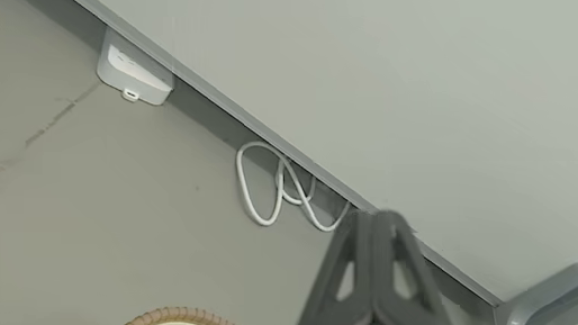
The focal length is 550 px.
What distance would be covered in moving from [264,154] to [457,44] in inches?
14.14

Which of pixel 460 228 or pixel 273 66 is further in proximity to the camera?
pixel 460 228

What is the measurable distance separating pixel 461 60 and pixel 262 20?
254 millimetres

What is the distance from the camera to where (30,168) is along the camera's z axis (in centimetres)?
64.4

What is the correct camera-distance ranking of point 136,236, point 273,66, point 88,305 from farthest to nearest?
point 273,66, point 136,236, point 88,305

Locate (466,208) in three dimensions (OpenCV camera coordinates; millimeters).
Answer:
(271, 70, 810)

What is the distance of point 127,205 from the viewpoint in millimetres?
687

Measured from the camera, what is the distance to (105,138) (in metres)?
0.729

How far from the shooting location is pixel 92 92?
29.98 inches

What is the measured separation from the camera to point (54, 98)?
71.9cm

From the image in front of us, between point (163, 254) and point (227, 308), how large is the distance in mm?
99

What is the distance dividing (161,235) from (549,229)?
1.846 ft

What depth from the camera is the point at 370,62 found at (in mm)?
707

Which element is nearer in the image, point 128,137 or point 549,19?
point 549,19

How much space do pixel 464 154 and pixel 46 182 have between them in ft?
1.705

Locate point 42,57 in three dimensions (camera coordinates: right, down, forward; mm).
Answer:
(-301, -129, 748)

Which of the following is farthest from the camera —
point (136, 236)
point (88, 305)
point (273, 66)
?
point (273, 66)

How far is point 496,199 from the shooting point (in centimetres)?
78.7

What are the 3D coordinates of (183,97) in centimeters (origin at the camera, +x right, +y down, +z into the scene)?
(-15.1, -9.6, 86.2)

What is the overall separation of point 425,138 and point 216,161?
30.0cm

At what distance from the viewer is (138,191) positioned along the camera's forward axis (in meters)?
0.709

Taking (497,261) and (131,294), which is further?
(497,261)

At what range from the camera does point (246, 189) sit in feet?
2.672
